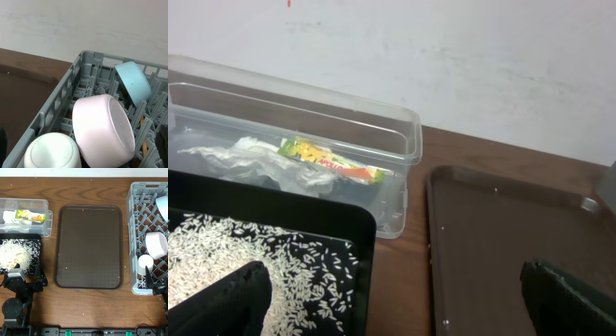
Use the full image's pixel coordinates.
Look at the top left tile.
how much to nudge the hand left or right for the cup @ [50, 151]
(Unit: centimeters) Left: 3.2 cm.
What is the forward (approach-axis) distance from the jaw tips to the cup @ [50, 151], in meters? 0.046 m.
